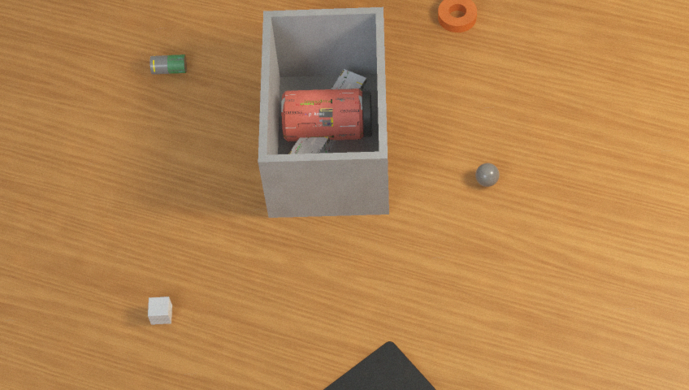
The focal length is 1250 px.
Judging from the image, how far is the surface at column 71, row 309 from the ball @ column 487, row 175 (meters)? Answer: 0.71 metres
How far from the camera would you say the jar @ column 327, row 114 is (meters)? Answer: 2.08 metres
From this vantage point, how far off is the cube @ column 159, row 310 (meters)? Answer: 1.96 metres
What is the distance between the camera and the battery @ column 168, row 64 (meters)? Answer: 2.22 metres
